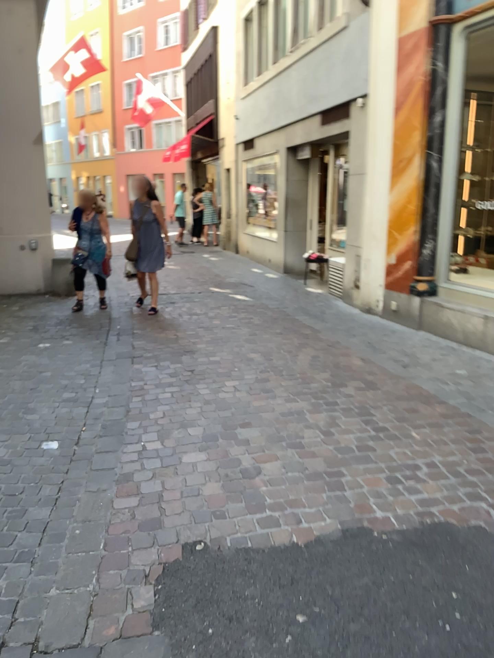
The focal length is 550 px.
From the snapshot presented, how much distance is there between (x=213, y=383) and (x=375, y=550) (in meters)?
2.19

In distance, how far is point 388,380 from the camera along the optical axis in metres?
4.29

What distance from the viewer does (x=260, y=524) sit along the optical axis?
93.4 inches

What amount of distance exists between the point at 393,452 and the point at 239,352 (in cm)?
218

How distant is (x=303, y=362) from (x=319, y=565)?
8.72 feet

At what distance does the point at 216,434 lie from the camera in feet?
10.7

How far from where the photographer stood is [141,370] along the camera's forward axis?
453 centimetres

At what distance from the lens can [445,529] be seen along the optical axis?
7.64ft

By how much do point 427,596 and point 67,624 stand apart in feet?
4.04

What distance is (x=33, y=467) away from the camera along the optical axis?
289 centimetres

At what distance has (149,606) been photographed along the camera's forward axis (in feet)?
6.23

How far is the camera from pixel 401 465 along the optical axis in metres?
2.90

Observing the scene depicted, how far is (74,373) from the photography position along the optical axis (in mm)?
4453

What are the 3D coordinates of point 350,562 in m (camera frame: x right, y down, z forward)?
(0.39, 0.90, 2.11)

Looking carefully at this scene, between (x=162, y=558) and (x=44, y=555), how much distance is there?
0.48 metres

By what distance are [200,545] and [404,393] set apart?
7.39 feet

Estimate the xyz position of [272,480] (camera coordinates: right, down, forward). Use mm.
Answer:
(122, 760, 2730)

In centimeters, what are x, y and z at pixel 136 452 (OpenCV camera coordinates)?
(-62, 70, 306)
